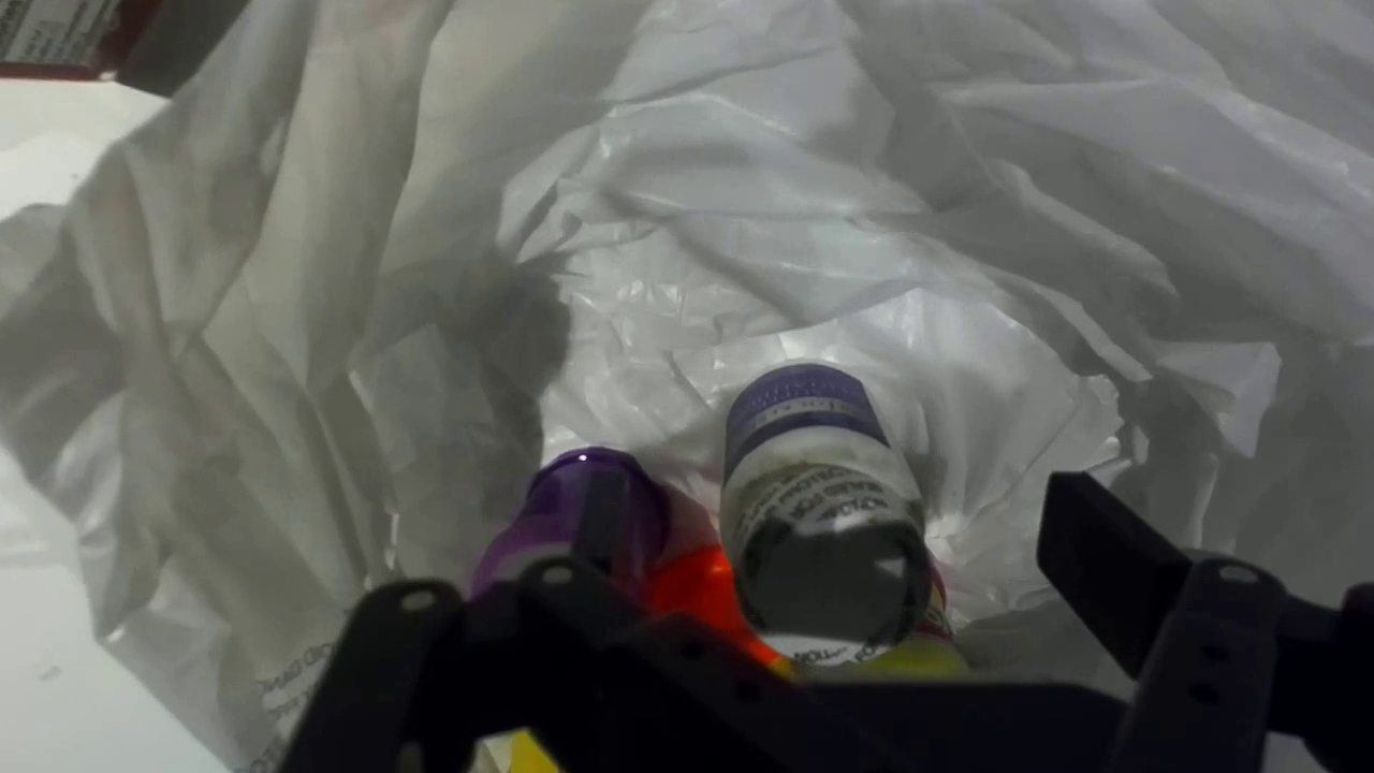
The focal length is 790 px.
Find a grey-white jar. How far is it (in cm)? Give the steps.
Location: (826, 505)
Edge pixels: (725, 554), (921, 506)
Apparent span = √((921 − 725)² + (554 − 506)²) = 202 px
Real span ≈ 4.2 cm
Distance from the camera = focal length × real span / apparent span = 790 × 4.2 / 202 = 16.4 cm
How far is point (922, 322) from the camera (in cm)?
21.7
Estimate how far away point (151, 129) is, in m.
0.11
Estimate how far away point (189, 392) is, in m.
0.14
